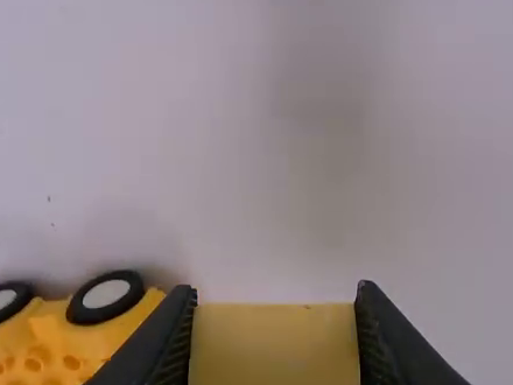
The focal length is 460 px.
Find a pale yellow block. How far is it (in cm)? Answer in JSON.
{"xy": [267, 361], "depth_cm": 8.4}
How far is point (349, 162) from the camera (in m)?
0.156
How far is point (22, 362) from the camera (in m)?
0.170
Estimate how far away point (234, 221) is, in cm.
16.8
